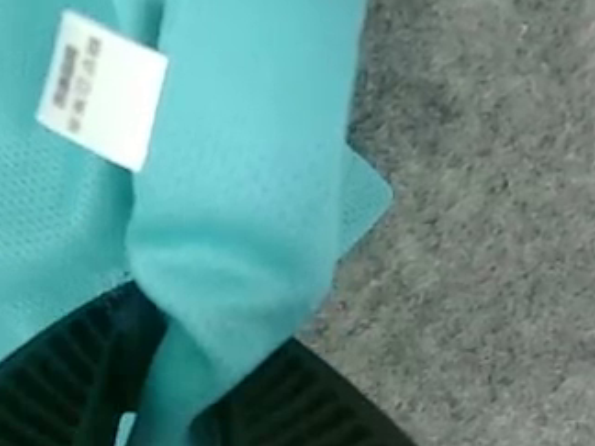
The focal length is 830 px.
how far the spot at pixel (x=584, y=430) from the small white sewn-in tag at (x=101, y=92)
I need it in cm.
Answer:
14.6
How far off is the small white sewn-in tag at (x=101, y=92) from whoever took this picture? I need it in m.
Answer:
0.121
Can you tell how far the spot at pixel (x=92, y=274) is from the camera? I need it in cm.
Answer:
13.9
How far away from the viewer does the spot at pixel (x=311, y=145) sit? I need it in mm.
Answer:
110
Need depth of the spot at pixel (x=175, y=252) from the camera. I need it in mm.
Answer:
110
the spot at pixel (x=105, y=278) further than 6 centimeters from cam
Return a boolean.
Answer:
True
